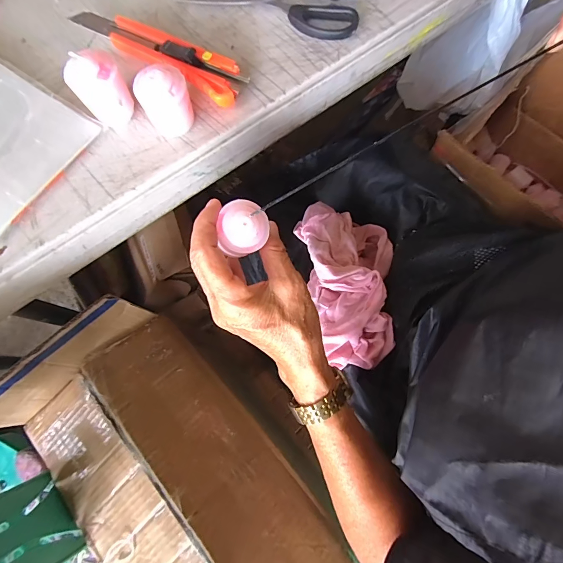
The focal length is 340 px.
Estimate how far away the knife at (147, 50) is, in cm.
29.5
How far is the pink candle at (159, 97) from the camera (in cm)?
26.8
